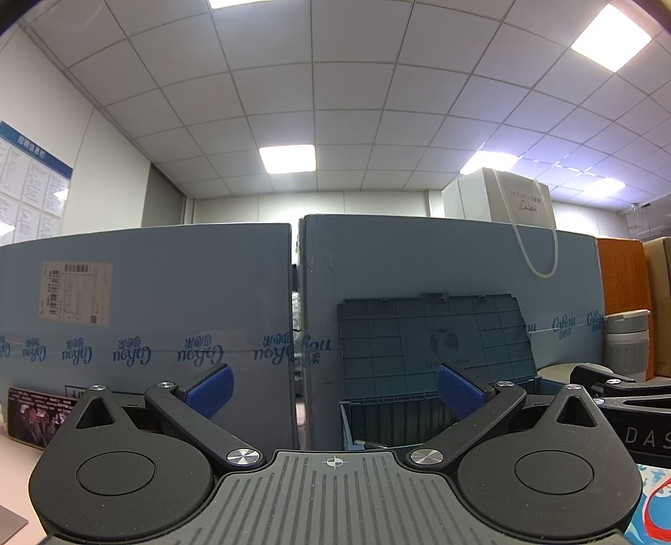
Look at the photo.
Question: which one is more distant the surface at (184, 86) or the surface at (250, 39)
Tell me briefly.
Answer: It would be the surface at (184, 86).

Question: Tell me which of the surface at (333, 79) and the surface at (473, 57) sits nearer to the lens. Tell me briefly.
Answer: It looks like the surface at (473, 57) is nearer.

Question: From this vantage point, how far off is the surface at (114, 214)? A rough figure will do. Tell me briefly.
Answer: About 2.3m.

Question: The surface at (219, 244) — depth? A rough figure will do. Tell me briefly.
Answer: That's 0.3m.

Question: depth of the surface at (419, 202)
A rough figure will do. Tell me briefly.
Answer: The camera is 4.1m from the surface at (419, 202).

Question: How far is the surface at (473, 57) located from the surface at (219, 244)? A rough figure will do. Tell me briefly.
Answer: Somewhere around 2.3m.

